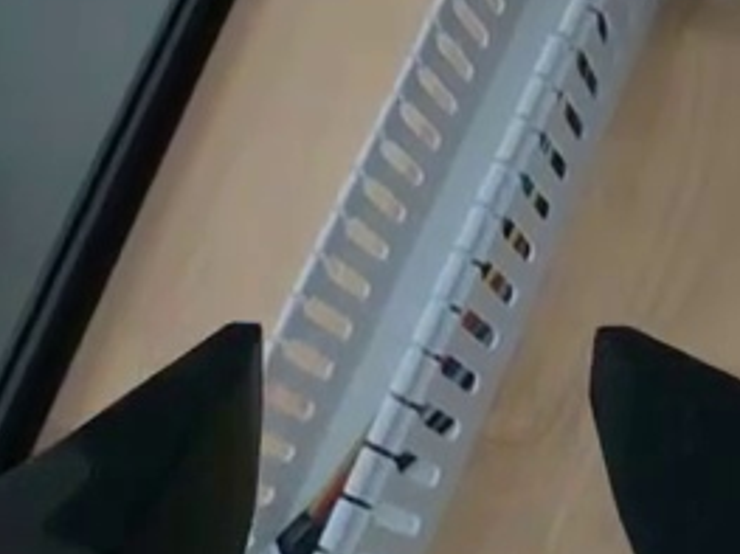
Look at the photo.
[request] Find the difference in distance from the camera, point x=423, y=229 versus point x=682, y=485. In cm, please.
[reply] Something like 21.6 centimeters.
[request] Find the difference in distance from the camera, point x=52, y=431 versus point x=685, y=136. In cm, please.
[reply] Something like 8.8 centimeters.
[request] Find the difference in distance from the camera, point x=7, y=63 versus point x=237, y=445. In cm, please.
[reply] Something like 202.9 centimeters.
[request] For the log: distance between point x=685, y=136 and point x=52, y=431? In cm, please.
[reply] 26.0 centimeters
[request] Along the viewing direction, how far away is point x=113, y=12? In cm, please.
[reply] 196.9 centimeters or so.
[request] dist point x=113, y=12 to point x=237, y=445? In cm, please.
[reply] About 205.1 centimeters, straight-line.
